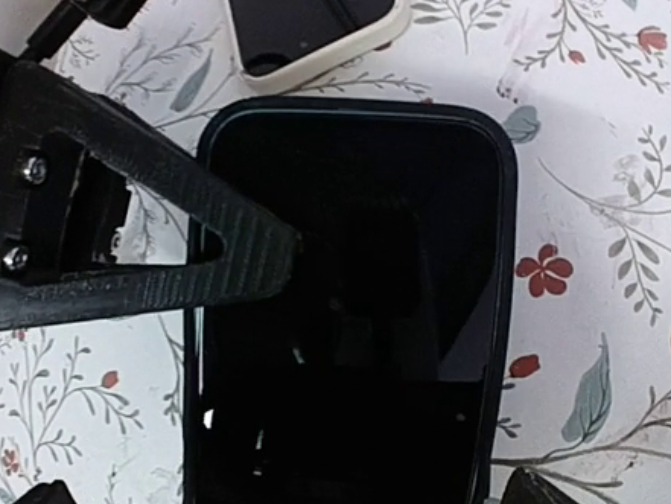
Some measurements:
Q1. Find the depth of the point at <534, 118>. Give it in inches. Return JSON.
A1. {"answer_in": 6.4}

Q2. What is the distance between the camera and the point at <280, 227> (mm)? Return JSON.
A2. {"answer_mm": 111}

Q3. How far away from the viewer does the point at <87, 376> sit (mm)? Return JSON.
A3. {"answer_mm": 214}

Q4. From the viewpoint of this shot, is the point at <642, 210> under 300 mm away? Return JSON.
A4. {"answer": true}

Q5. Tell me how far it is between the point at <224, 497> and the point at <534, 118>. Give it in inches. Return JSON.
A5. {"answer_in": 5.9}

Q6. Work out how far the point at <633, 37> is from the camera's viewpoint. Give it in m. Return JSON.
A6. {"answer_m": 0.154}

